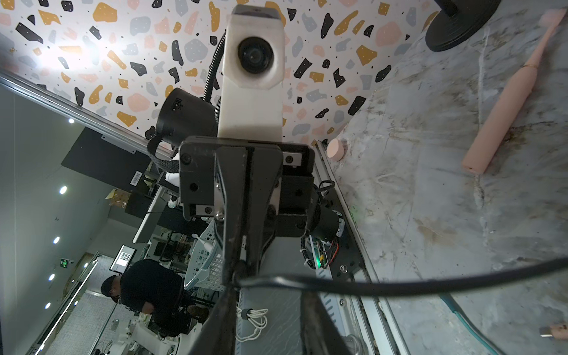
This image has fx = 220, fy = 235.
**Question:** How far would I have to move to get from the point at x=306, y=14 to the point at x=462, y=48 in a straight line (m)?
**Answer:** Approx. 0.332 meters

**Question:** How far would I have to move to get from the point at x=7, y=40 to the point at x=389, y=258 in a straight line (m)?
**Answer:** Approx. 0.983 meters

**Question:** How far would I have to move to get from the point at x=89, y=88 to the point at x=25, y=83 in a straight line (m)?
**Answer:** Approx. 0.155 meters

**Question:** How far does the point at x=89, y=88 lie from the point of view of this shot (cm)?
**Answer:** Approx. 57.7 centimeters

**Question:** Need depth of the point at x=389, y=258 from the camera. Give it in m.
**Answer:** Approx. 0.362 meters

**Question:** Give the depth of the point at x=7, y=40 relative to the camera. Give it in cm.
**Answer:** Approx. 50.1 centimeters

